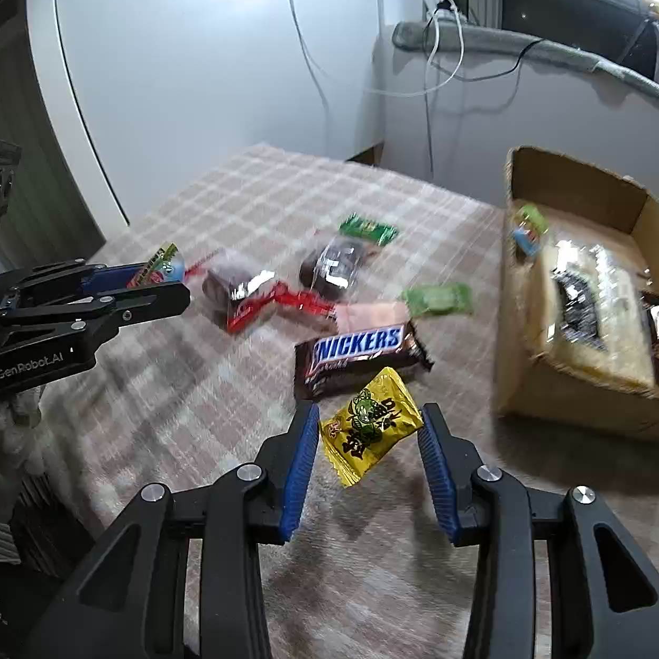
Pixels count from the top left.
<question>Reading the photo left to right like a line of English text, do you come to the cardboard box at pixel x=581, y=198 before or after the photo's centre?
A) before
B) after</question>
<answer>B</answer>
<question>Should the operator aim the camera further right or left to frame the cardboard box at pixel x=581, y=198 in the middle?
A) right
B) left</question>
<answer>A</answer>
